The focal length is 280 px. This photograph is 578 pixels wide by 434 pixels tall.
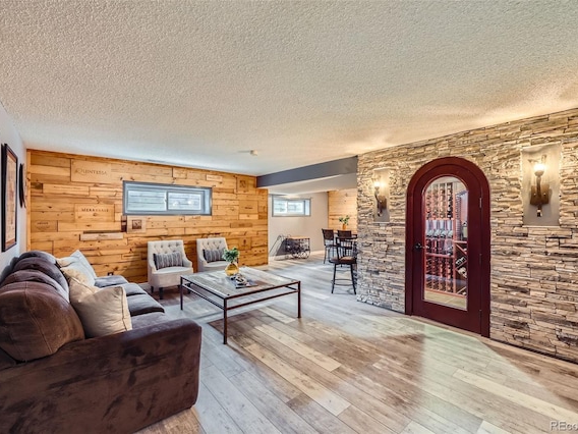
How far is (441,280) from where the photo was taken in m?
3.53

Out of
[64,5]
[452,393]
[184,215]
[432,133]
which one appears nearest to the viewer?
[64,5]

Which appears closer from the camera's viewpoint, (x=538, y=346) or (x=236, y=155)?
(x=538, y=346)

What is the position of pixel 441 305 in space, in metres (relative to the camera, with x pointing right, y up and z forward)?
(1.89, -1.09, 3.47)

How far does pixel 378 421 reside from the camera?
1.82 metres

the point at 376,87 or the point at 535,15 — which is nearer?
the point at 535,15

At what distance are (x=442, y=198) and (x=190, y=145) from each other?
3407 millimetres

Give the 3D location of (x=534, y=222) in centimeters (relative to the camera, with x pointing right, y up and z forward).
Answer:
(243, -6, 277)

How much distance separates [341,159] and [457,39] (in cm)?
323

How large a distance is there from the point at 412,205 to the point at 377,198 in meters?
0.53

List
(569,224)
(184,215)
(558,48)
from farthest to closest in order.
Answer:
(184,215), (569,224), (558,48)

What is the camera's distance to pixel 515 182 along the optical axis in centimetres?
289

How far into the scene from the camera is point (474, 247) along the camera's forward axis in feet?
10.5

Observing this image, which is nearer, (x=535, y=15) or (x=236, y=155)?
(x=535, y=15)

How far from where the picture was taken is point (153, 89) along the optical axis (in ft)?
7.31

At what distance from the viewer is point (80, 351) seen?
5.07ft

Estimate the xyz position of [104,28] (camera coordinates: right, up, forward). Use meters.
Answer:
(-0.98, 1.01, 1.50)

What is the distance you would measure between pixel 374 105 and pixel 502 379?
99.6 inches

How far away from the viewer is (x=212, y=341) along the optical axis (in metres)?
2.97

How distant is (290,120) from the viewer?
296 cm

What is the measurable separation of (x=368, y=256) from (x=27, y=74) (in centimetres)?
413

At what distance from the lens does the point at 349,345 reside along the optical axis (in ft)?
9.40

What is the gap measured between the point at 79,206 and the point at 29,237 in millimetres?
780
